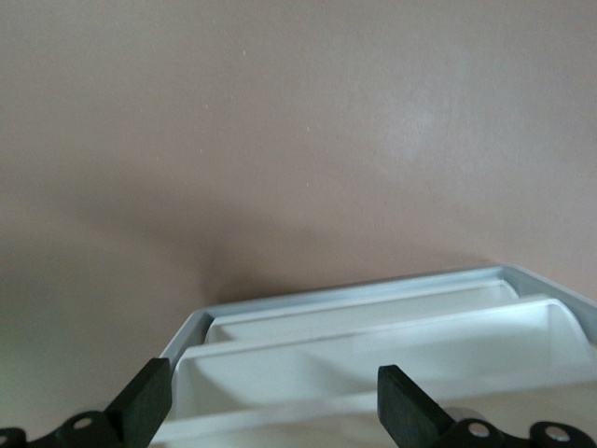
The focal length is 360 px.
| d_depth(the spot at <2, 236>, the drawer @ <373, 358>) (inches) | 3.6 |
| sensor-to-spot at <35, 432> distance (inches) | 14.6 |
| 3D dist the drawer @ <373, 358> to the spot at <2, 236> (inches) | 13.5 |
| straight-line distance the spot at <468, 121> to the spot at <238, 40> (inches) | 7.9 |
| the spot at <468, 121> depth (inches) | 11.7 |
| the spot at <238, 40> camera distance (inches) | 11.4 |
